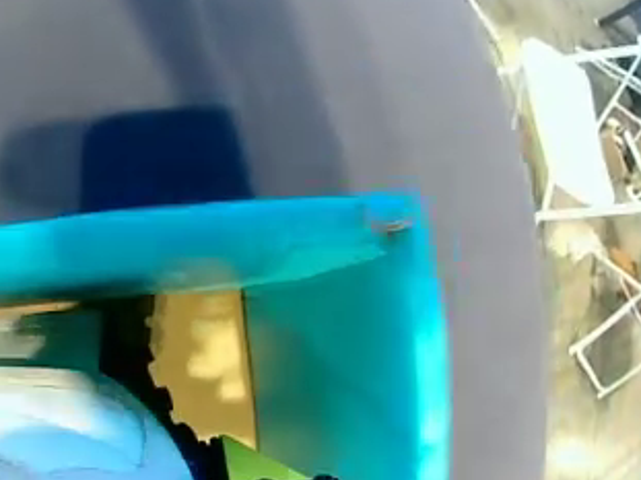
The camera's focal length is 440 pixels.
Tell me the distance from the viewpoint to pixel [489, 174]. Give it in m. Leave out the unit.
0.294
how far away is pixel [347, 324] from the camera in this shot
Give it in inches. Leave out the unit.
4.3
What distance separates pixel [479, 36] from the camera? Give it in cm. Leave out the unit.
32.1
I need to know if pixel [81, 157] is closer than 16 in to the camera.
yep
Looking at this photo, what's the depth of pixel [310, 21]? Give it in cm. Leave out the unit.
25.4
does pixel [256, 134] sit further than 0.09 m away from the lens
yep
